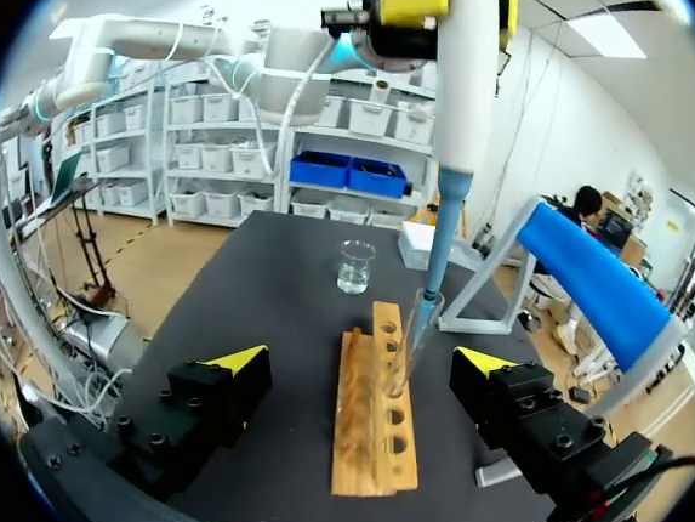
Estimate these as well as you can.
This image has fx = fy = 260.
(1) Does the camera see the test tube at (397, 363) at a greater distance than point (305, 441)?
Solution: No
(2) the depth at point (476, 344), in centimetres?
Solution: 40.4
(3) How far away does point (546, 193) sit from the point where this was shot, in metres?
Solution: 2.183
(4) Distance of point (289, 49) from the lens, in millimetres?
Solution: 227
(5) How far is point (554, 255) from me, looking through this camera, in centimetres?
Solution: 23.6
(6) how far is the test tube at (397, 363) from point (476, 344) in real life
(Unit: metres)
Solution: 0.283
